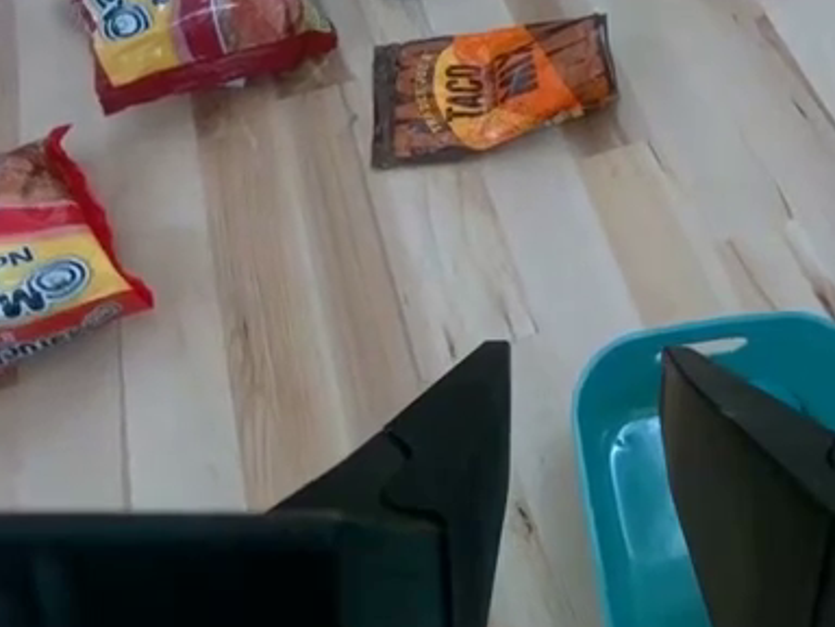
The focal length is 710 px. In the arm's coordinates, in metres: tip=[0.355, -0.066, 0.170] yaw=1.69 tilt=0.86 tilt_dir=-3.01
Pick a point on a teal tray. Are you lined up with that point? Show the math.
Teal tray: pixel (818, 373)
Where the gripper would land, going straight down: (558, 532)
Gap right in the image ≈ 0.095 m
Gap up in the image ≈ 0.049 m
Image right, in the arm's axes = (cos(yaw), sin(yaw)) = (cos(1.69), sin(1.69)) = (-0.119, 0.993)
Image up, in the arm's axes = (-sin(yaw), cos(yaw)) = (-0.993, -0.119)
Move = gap right · image right + gap up · image up = 0.095 · (-0.119, 0.993) + 0.049 · (-0.993, -0.119) = (-0.060, 0.089) m
Target = tip + move = (0.355, -0.066) + (-0.060, 0.089) = (0.295, 0.023) m
Distance to move = √((-0.060)² + 0.089²) = 0.107 m
Lined up (within 0.02 m)? 0.107 ≥ 0.02, so no
